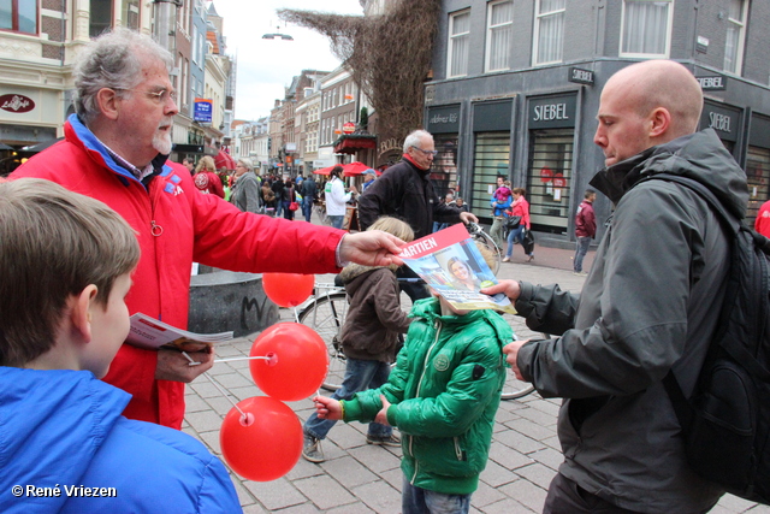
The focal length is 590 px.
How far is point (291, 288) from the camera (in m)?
3.855
